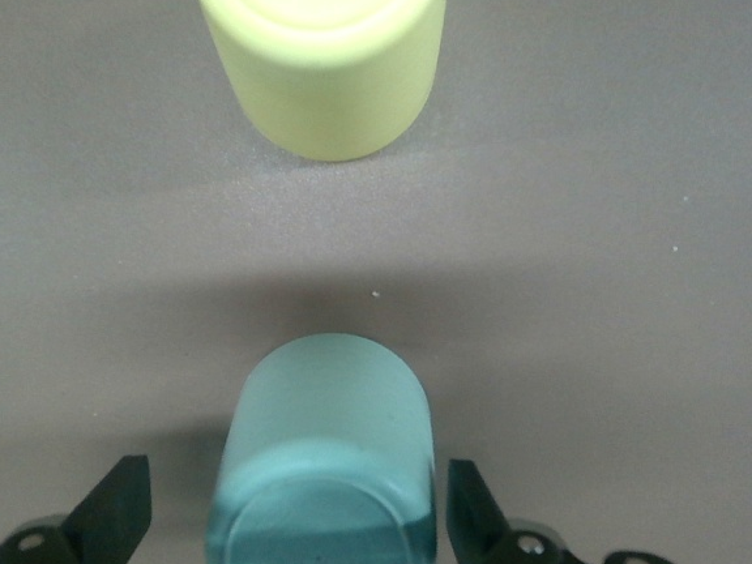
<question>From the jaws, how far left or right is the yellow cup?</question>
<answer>Right 9 millimetres</answer>
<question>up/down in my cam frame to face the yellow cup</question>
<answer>Up</answer>
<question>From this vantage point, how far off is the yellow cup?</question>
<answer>About 107 millimetres</answer>
